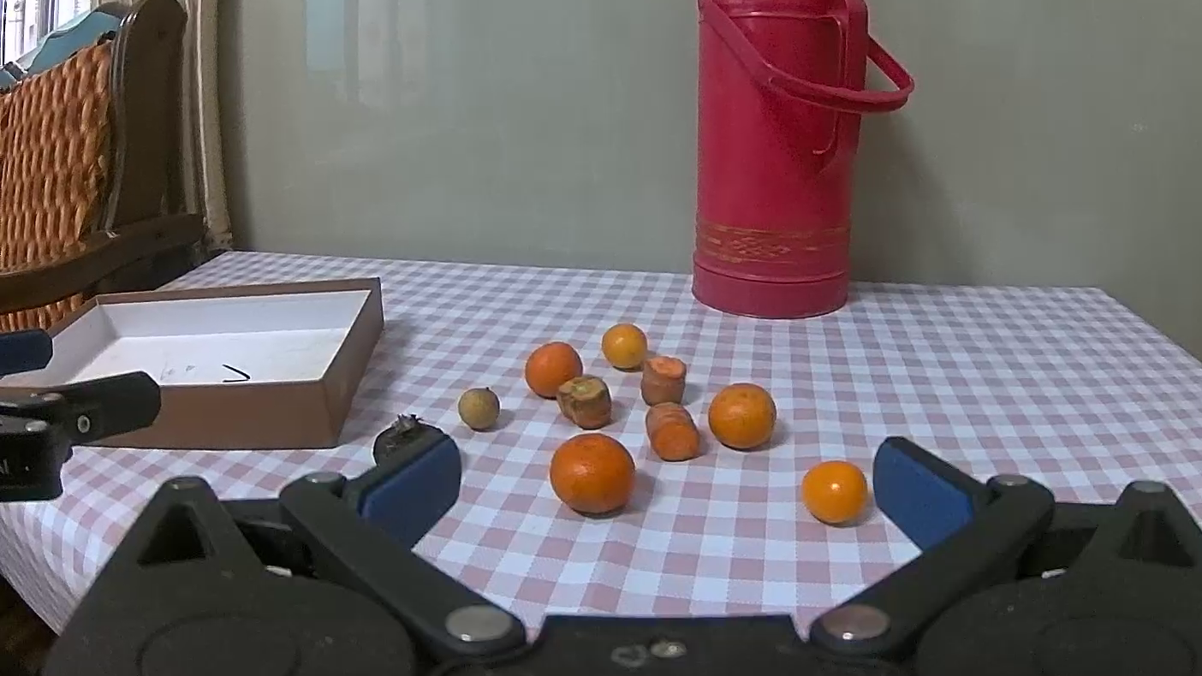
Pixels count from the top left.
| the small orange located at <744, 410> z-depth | 35.7cm. |
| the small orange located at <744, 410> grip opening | 3.9cm. |
